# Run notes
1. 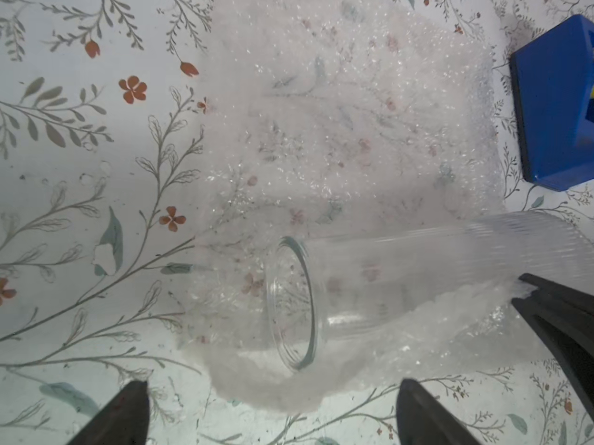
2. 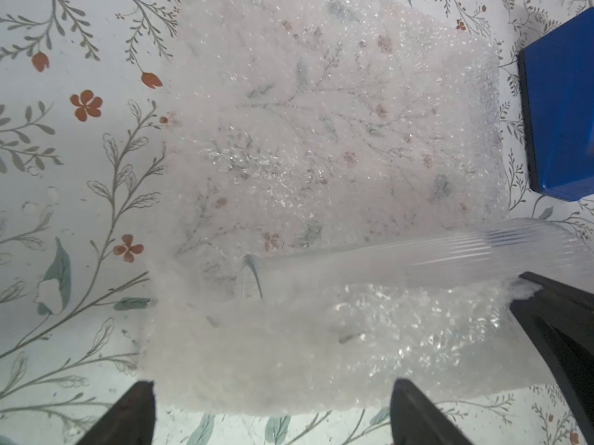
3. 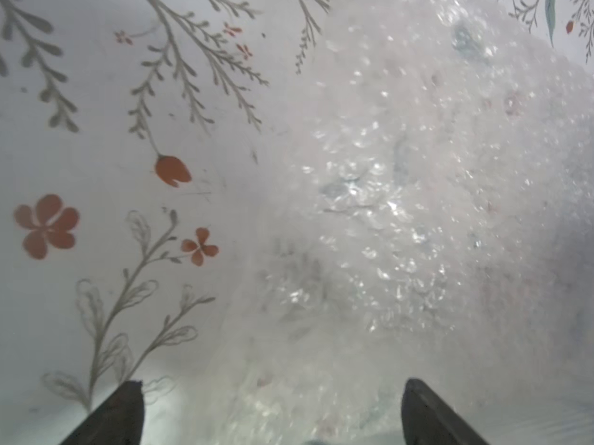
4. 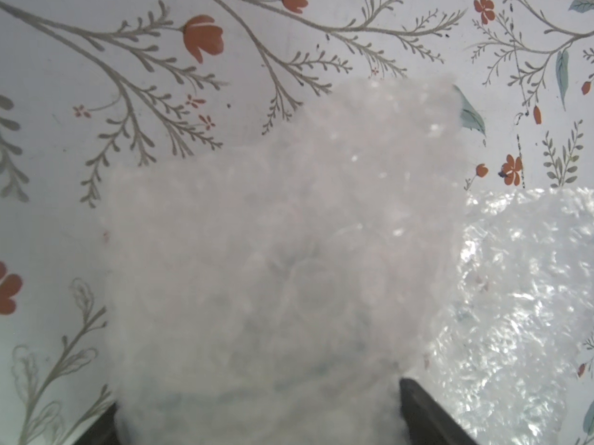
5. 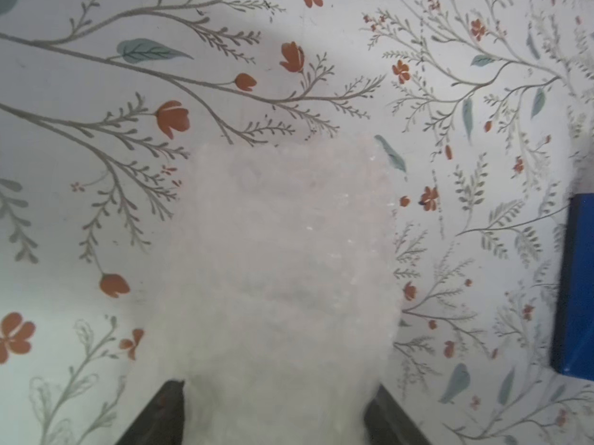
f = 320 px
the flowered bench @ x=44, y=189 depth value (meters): 0.122
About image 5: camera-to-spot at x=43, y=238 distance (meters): 0.122
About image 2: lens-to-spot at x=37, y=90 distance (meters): 0.165
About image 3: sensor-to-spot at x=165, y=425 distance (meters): 0.103
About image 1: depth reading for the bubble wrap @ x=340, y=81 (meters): 0.259
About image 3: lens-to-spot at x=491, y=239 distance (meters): 0.173
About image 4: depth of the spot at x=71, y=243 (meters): 0.099
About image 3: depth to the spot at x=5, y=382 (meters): 0.086
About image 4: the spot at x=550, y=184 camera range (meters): 0.185
